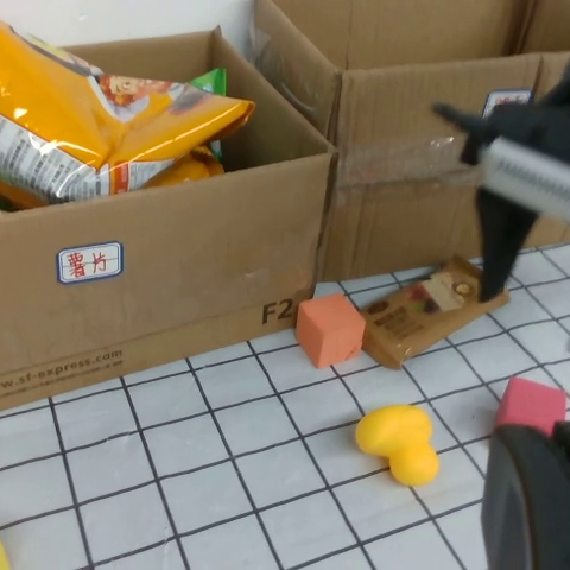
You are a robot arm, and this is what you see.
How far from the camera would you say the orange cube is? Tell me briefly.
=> It's about 19.9in away.
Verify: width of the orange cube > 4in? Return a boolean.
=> False
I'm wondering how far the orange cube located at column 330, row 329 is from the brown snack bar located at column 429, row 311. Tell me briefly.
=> About 3.7in.
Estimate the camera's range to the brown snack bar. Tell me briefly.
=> About 21.7in from the camera.
